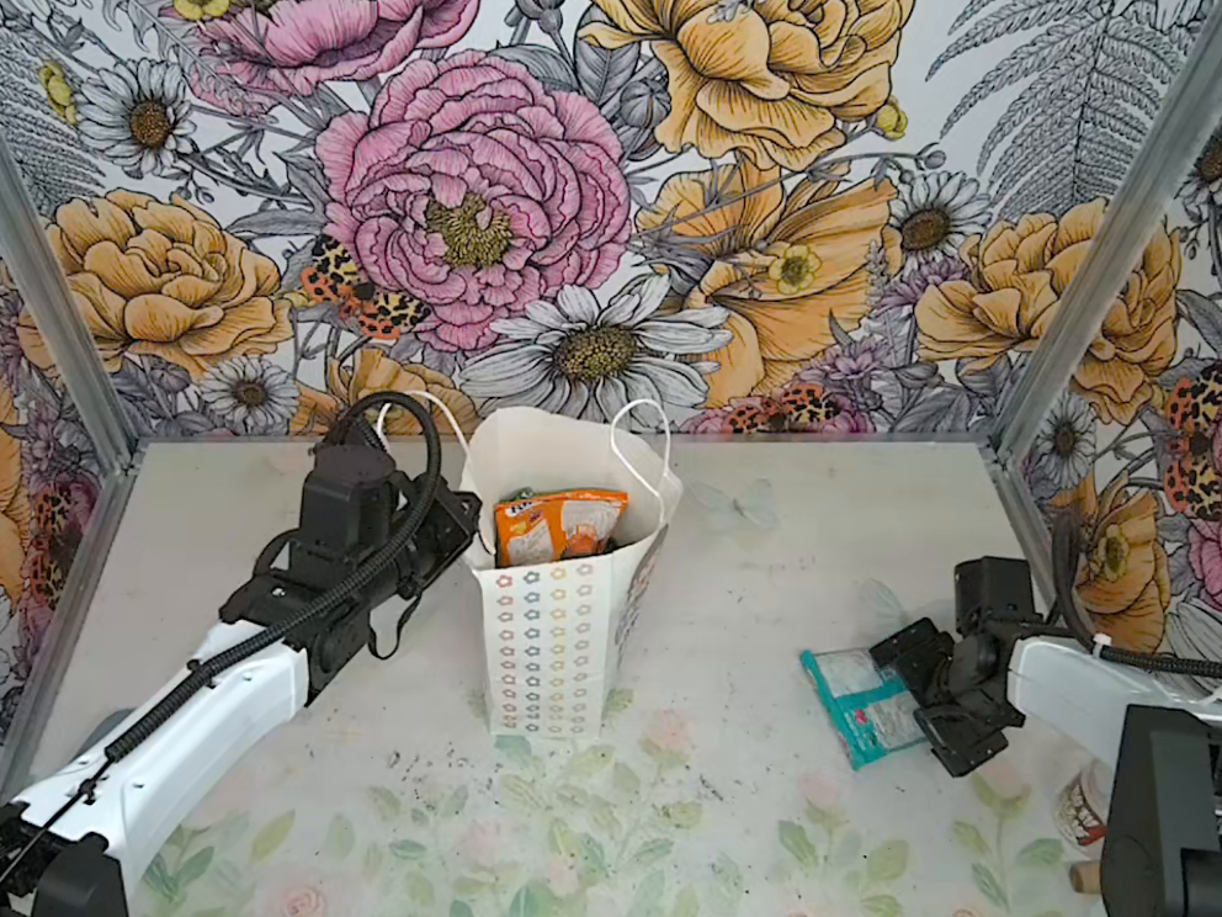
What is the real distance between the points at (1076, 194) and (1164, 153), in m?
0.085
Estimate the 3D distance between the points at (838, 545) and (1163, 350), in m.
0.398
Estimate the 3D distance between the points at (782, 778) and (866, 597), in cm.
26.4
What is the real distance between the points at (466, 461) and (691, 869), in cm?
43.6
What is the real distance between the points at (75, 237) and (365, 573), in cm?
69.5
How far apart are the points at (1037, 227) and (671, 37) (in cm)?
47.6
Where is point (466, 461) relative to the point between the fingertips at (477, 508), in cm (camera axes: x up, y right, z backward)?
4.3, -1.0, -0.5
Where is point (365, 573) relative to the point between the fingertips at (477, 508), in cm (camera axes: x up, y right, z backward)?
-4.7, -5.9, 24.2
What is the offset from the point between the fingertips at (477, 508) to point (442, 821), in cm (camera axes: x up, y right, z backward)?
-30.4, -3.8, -6.9
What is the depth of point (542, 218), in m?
1.033
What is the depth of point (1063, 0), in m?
0.864
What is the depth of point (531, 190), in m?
1.006
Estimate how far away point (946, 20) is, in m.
0.877
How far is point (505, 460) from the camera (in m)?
0.945
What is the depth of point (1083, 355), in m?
1.130
